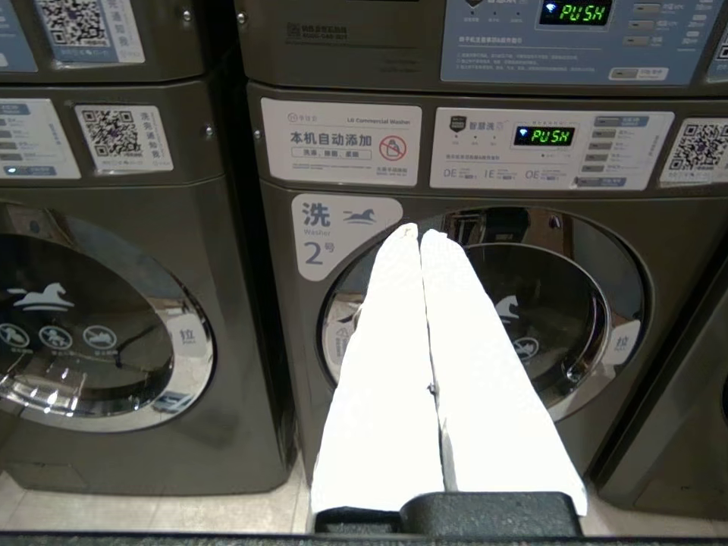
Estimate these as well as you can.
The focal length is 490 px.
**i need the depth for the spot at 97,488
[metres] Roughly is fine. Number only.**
1.21

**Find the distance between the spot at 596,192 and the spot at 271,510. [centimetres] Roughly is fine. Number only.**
101

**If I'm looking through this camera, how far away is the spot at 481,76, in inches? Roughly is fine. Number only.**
22

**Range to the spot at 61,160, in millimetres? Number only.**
641

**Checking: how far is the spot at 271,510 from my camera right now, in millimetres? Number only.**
1196

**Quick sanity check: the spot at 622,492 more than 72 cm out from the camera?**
yes

